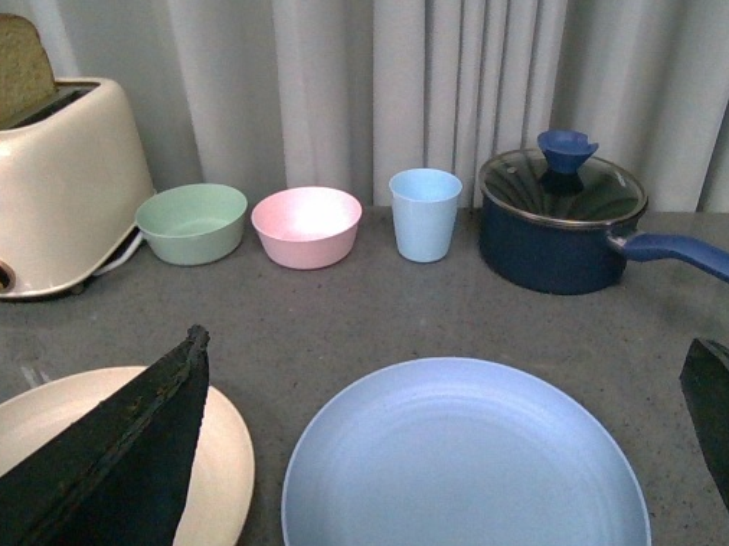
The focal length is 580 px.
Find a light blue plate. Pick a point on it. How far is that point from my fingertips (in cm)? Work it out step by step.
Where the fingertips would meet: pixel (438, 354), depth ≈ 10.0 cm
Light blue plate: pixel (466, 480), depth ≈ 38.5 cm
Ahead = object depth - fingertip depth = 38.5 - 10.0 = 28.5 cm
Right of the fingertips ≈ 4.1 cm
Down from the fingertips ≈ 14.9 cm
Distance = √(ahead² + right² + down²) = √(28.5² + 4.1² + 14.9²) = 32.4 cm
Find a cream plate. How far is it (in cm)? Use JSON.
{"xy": [228, 470], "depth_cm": 37.4}
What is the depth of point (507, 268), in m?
0.583
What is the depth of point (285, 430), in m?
0.427
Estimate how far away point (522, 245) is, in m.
0.554
